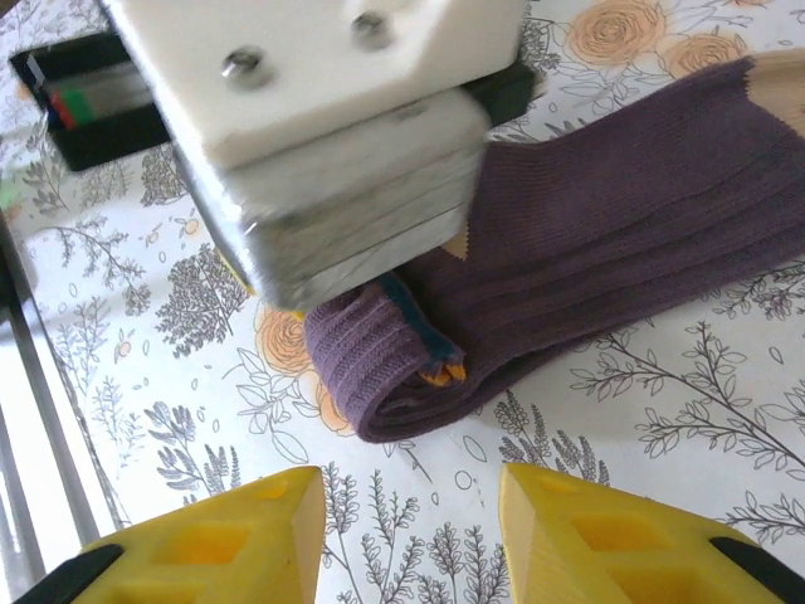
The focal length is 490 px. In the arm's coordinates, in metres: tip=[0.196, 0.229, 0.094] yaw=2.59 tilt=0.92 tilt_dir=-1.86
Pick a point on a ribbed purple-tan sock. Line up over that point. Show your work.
Ribbed purple-tan sock: at (605, 225)
Where the gripper would land: (489, 505)
Offset right in the image: about 0.052 m
Offset up in the image: about 0.092 m
Image right, in the arm's axes = (cos(yaw), sin(yaw)) = (cos(2.59), sin(2.59)) = (-0.852, 0.524)
Image up, in the arm's axes = (-sin(yaw), cos(yaw)) = (-0.524, -0.852)
Move = offset right * image right + offset up * image up = 0.052 * (-0.852, 0.524) + 0.092 * (-0.524, -0.852) = (-0.093, -0.051) m
Target = tip + move = (0.196, 0.229) + (-0.093, -0.051) = (0.103, 0.178) m
Distance to move = sqrt((-0.093)^2 + (-0.051)^2) = 0.106 m
Lined up before moving (within 0.02 m)? 0.106 >= 0.02, so no
